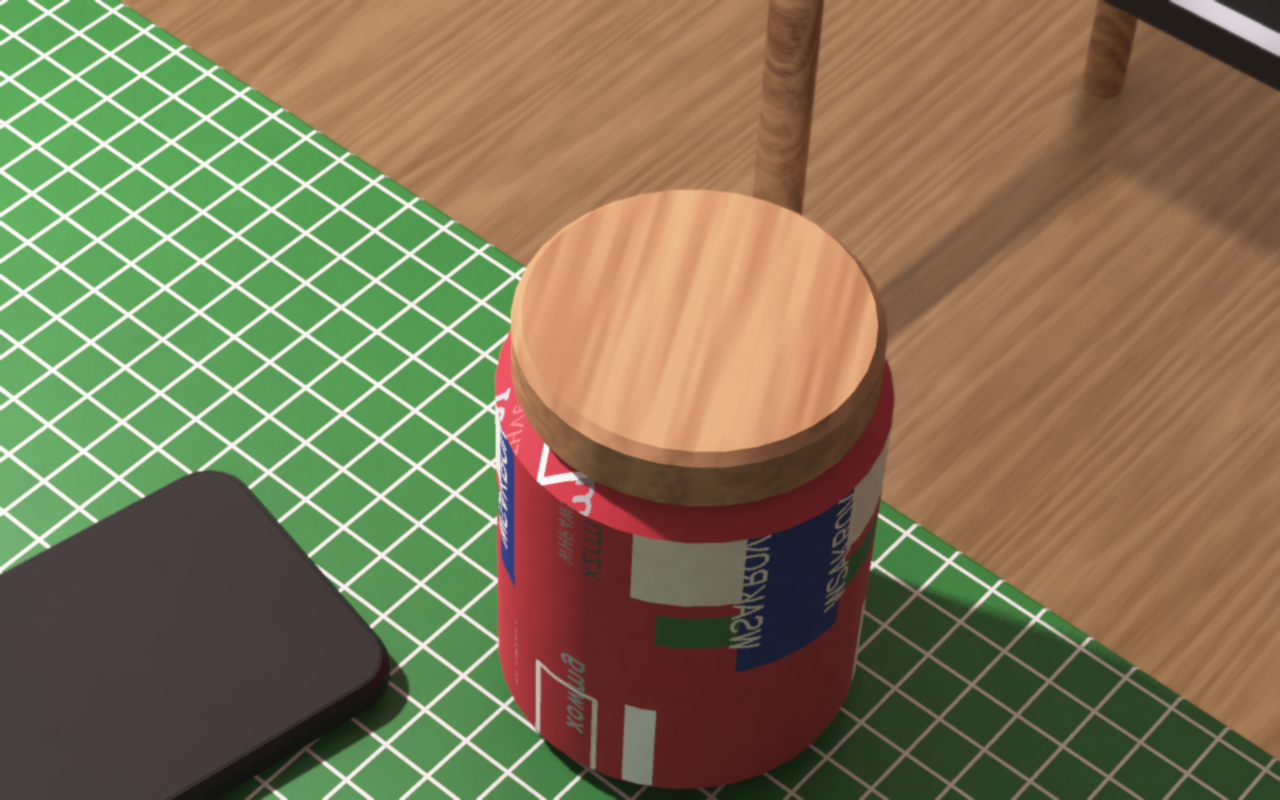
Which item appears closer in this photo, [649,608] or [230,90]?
[649,608]

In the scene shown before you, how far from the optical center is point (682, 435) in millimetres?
508

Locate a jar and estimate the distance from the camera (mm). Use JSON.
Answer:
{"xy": [688, 485], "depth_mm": 510}

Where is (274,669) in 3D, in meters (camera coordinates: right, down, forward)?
(-0.076, 0.056, 0.592)

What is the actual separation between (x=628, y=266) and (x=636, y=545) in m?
0.054

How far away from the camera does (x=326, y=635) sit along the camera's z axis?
598 mm

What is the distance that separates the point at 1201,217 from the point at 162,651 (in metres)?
1.309

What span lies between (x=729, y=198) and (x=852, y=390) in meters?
0.053

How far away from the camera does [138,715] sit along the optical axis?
0.584 meters

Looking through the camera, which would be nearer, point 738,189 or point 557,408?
point 557,408

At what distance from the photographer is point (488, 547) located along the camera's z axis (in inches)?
24.63

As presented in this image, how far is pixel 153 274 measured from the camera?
67.7cm

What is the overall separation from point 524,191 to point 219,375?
1.157 m

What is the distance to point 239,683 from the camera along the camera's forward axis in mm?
590

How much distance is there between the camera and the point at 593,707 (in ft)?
1.852

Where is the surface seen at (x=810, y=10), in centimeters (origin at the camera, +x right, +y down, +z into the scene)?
(8.6, -19.7, 143.5)

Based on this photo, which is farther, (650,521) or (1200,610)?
(1200,610)

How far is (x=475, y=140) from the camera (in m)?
1.835
